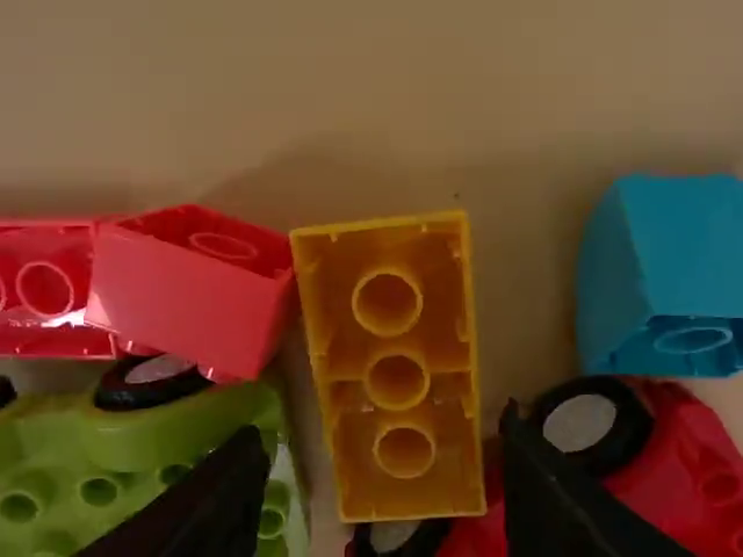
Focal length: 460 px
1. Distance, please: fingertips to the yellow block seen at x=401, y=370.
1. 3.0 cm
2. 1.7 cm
2. 1.7 cm
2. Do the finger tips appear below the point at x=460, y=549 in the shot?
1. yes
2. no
2. no
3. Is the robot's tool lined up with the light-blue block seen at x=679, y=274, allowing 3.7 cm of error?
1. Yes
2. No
2. No
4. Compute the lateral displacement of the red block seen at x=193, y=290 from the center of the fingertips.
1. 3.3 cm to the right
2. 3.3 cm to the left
2. 3.3 cm to the left
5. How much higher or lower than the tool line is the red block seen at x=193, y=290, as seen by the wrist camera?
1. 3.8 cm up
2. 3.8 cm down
1. 3.8 cm up
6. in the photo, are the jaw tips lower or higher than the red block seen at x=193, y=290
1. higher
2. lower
2. lower
